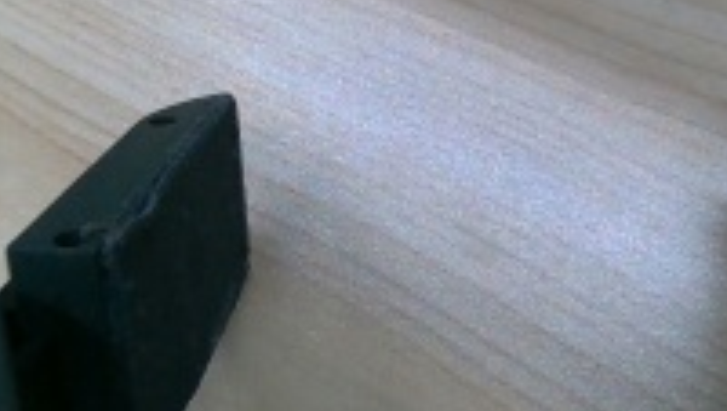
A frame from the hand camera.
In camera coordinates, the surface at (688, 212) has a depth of 10.4 cm.
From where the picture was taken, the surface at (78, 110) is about 11.9 cm away.
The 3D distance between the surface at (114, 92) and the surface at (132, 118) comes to 0.6 cm.
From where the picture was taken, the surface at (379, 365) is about 10.1 cm away.
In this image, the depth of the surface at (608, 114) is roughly 11.1 cm.
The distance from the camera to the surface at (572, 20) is 11.8 cm.
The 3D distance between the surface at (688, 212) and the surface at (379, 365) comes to 4.6 cm.
